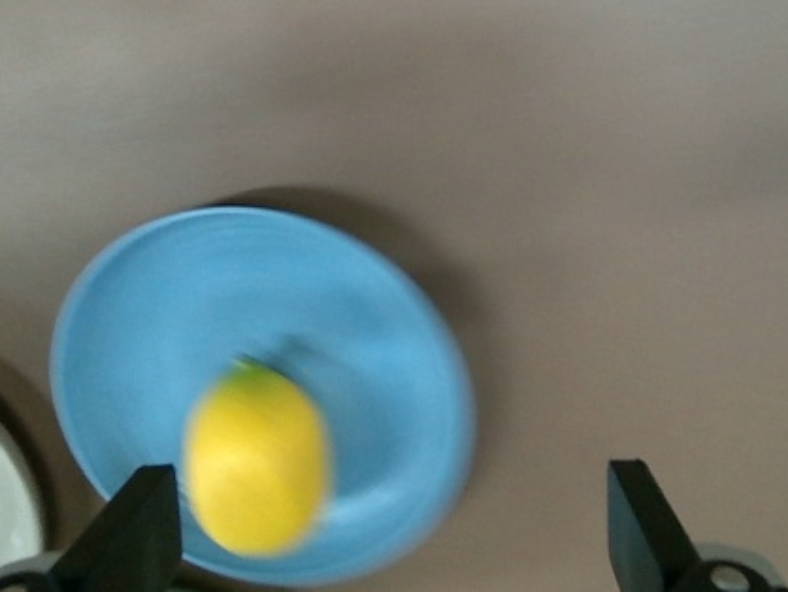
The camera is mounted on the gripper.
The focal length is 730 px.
<question>Say whether the lemon is less than 40cm from the pincer tips.</question>
<answer>Yep.</answer>
<question>how far is the plate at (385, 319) off the gripper centerline, left or right? Reply in plain English.</question>
<answer>Laterally, the plate lies away from the gripper tips by 1.4cm to the left.</answer>
<question>Would the plate remain out ahead of the end effector after it moves 40cm forward?</question>
<answer>Nope.</answer>
